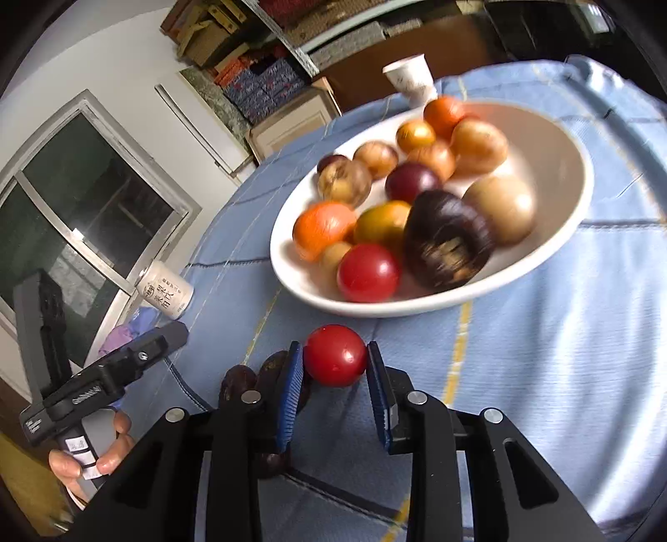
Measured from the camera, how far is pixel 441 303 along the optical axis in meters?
0.092

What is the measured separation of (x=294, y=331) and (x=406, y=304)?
0.349ft

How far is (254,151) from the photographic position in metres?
1.401

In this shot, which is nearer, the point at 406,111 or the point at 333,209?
the point at 333,209

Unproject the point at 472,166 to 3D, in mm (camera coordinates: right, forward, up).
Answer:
(101, 157, 88)

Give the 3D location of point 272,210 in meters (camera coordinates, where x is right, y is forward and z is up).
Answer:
(-0.093, 0.365, 0.111)

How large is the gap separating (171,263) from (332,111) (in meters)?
1.123

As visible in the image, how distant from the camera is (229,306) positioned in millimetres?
267

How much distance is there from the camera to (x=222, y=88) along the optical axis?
3.905 feet

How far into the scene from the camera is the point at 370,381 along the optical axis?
0.102 metres

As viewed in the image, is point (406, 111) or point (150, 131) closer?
point (406, 111)

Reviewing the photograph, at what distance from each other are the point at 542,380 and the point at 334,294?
0.393 ft

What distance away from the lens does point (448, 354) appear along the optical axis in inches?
4.52

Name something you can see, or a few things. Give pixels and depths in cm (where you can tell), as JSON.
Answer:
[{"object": "loose red tomato", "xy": [336, 355], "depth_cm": 11.3}, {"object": "white oval plate", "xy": [550, 184]}]

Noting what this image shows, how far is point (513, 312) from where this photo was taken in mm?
105

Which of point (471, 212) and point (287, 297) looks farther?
point (287, 297)

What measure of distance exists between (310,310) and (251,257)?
0.156 metres

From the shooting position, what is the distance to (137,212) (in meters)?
1.042
